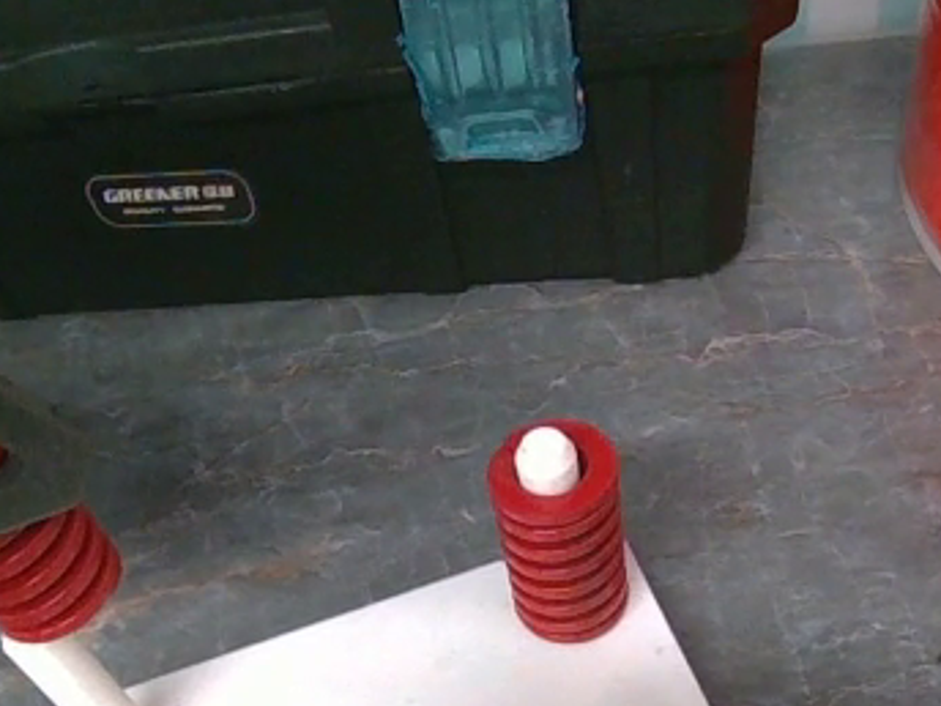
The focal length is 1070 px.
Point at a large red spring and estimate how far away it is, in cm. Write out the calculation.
Pixel: (564, 545)
Edges: (503, 536), (623, 527)
Span in pixels = sqrt((623 - 503)^2 + (536 - 527)^2) = 120 px
Real span ≈ 2.7 cm
Distance from the camera = focal length * real span / span in pixels = 1070 * 2.7 / 120 = 24.1 cm
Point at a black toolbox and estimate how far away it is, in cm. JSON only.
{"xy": [17, 75], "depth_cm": 30.6}
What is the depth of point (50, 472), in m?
0.18
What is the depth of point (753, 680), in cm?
26.3
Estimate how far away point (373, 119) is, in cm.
30.6
